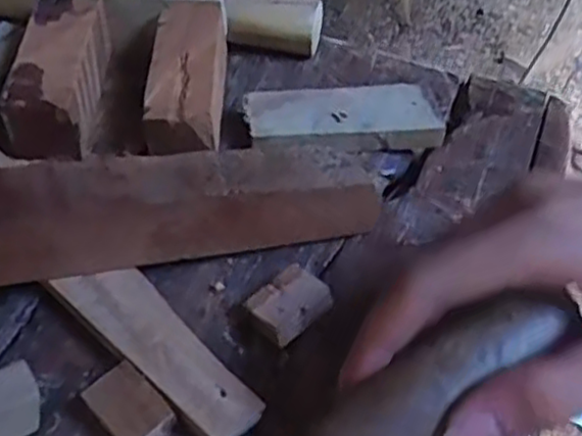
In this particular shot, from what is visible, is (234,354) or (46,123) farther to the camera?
(46,123)

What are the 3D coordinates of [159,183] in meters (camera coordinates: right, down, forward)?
(-0.056, -0.015, 0.309)

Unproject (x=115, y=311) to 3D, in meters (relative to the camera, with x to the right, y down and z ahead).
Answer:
(-0.073, 0.039, 0.304)

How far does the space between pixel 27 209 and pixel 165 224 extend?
0.056 metres

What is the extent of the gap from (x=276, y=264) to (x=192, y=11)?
0.162 m

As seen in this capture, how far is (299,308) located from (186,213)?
0.204ft

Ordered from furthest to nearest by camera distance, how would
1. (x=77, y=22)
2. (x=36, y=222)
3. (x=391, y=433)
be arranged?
(x=77, y=22) → (x=36, y=222) → (x=391, y=433)

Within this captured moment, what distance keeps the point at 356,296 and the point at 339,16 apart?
2.213 meters

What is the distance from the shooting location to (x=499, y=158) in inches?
15.29

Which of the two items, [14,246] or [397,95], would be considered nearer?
[14,246]

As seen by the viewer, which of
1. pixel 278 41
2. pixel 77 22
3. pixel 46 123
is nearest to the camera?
pixel 46 123

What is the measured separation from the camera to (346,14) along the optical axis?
2444 mm

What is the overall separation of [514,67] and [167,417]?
2270mm

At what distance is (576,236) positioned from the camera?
0.751ft

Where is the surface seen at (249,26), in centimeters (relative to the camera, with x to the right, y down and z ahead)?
(-2.5, -11.7, 44.7)

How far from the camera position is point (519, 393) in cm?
22.2

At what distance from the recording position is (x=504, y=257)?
0.233m

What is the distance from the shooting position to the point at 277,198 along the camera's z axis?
31.6 centimetres

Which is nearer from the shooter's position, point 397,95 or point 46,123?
point 46,123

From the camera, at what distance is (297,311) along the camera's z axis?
30.6 cm

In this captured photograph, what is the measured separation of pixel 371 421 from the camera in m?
0.228

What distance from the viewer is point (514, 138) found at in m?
0.400

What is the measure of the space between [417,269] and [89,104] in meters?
0.226
